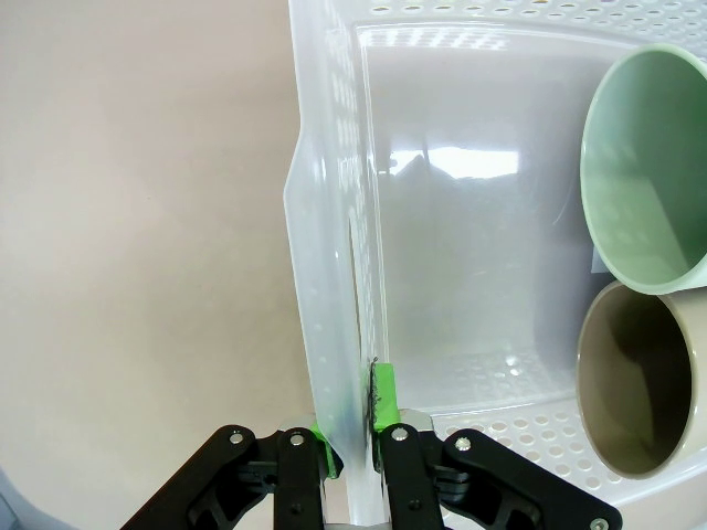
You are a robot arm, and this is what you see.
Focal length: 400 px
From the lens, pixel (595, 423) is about 6.3 in away.
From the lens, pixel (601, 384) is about 6.7 in away.
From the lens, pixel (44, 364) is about 9.3 in away.
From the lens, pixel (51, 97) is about 6.7 in away.
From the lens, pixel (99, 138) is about 7.0 in away.
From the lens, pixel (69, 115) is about 6.8 in away.
